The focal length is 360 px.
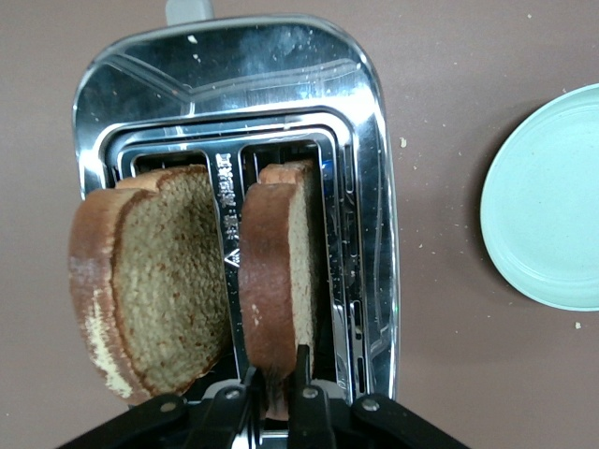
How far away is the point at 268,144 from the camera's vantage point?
16.5 centimetres

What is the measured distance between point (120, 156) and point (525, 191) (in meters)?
0.331

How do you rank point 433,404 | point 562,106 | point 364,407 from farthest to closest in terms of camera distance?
1. point 433,404
2. point 562,106
3. point 364,407

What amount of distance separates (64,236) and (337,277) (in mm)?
341

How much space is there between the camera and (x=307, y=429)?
0.303 ft

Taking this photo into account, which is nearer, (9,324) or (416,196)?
(416,196)

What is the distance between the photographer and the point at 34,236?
38.5 centimetres

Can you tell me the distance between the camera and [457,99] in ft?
1.067

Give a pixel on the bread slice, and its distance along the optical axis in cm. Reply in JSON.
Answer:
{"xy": [278, 270], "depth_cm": 12.8}

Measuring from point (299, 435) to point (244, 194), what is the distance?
0.108 meters

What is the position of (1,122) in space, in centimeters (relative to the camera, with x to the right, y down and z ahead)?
(-30.3, -10.7, 36.1)

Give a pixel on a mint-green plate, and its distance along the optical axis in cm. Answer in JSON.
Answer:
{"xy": [552, 196], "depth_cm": 33.0}

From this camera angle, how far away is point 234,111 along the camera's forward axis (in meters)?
0.160

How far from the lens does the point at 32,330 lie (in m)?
0.411

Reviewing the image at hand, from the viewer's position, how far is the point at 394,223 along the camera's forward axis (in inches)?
6.91

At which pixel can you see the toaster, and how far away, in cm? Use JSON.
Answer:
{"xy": [370, 187], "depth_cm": 16.6}

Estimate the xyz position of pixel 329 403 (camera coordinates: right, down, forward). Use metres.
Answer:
(0.009, 0.056, 0.114)

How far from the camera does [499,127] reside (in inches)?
12.89

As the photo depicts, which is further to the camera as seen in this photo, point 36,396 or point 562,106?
point 36,396

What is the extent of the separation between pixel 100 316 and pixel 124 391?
0.122ft
